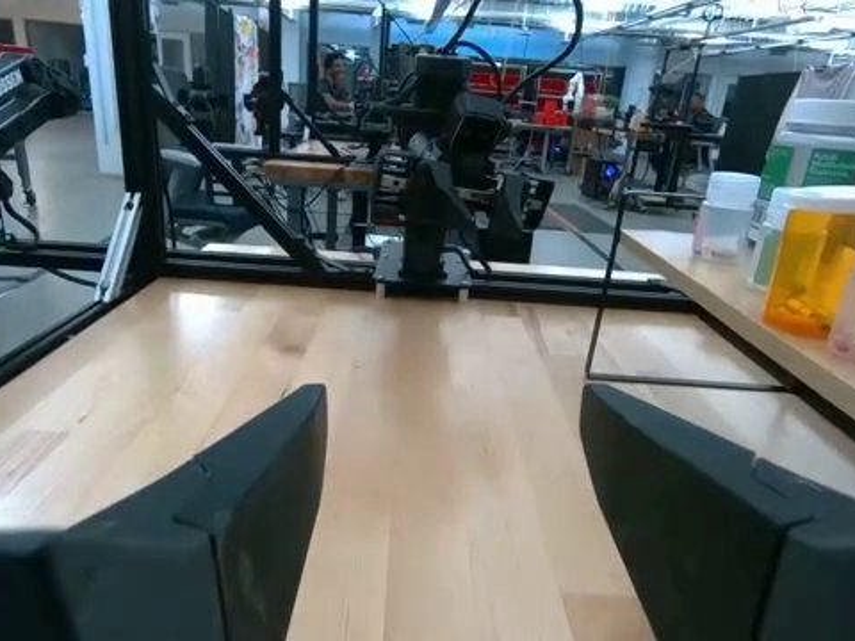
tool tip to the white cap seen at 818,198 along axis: 7 inches
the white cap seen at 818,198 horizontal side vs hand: right
